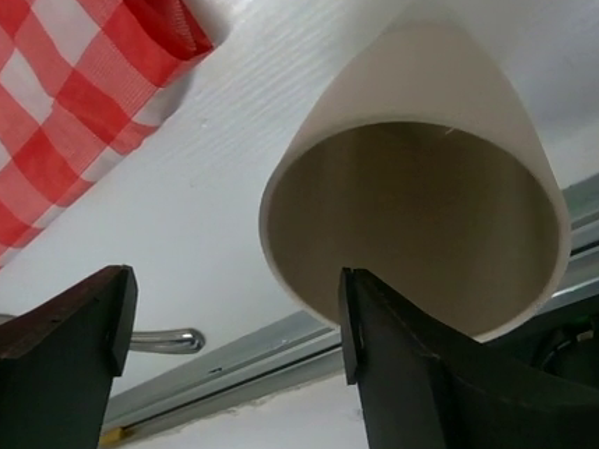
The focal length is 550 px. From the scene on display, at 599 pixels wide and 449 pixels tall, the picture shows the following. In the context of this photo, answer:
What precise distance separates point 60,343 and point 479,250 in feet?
0.41

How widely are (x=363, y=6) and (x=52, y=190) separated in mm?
184

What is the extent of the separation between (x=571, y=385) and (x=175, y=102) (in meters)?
0.21

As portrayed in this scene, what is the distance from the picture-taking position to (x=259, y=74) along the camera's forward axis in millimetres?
237

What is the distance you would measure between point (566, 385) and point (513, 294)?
0.267 ft

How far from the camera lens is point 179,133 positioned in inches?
10.37

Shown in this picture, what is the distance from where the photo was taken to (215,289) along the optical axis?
32.5 cm

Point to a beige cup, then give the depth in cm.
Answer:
(426, 158), 22.3 cm

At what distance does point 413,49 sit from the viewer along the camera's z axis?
170 millimetres

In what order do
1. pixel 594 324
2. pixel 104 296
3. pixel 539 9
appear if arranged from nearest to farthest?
pixel 104 296 → pixel 539 9 → pixel 594 324

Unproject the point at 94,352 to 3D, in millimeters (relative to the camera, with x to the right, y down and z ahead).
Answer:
(-46, 28, 119)

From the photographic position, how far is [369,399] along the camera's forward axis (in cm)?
12.4

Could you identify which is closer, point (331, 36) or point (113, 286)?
point (113, 286)

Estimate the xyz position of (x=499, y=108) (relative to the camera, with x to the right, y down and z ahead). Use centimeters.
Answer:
(4.7, -2.8, 13.3)

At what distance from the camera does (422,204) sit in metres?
0.20

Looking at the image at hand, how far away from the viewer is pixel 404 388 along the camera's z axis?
95 mm

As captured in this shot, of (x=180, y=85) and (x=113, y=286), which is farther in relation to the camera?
(x=180, y=85)

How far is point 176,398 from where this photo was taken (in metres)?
0.40
